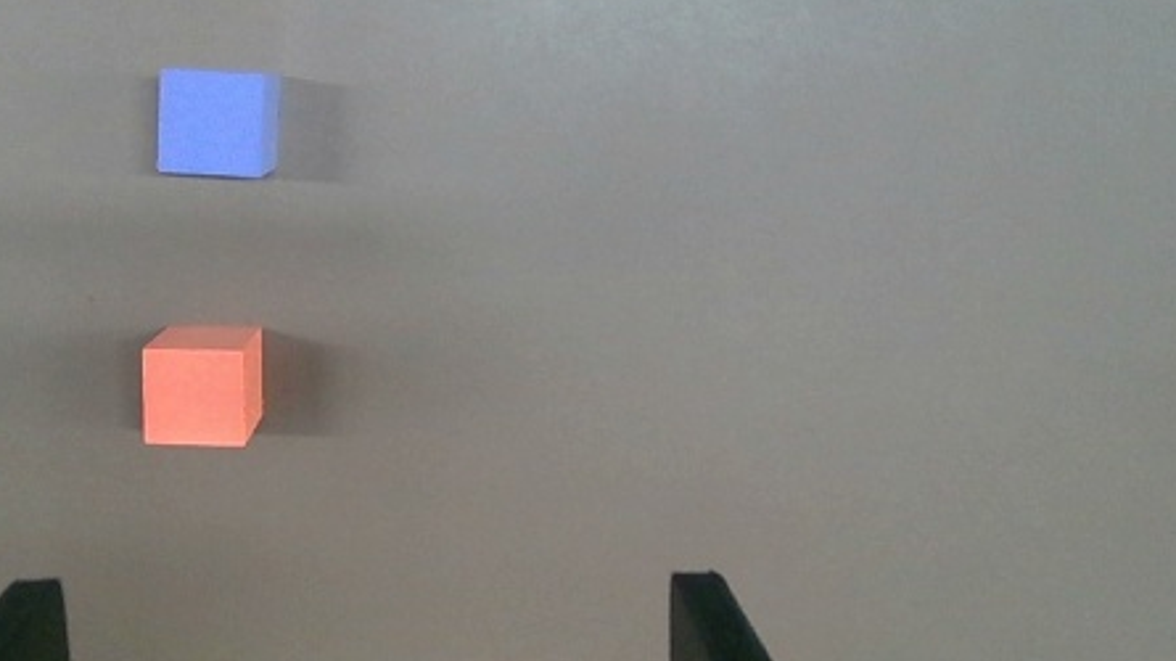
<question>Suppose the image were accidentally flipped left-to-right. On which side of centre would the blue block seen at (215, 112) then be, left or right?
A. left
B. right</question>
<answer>B</answer>
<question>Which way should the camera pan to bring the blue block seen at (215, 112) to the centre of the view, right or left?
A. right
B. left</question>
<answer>B</answer>
